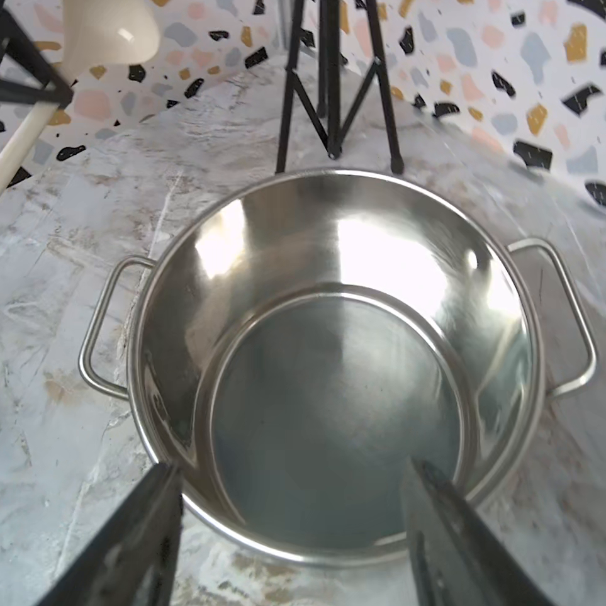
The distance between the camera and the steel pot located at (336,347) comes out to 44.1 cm.
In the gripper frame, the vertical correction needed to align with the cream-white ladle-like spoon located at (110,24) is 8.0 cm up.
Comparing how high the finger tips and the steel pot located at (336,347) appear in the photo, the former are lower.
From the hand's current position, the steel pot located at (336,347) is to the right.
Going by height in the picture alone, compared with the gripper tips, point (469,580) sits lower.
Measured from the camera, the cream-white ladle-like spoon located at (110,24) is 37.5 cm away.
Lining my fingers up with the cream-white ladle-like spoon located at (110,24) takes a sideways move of 16.8 cm left.
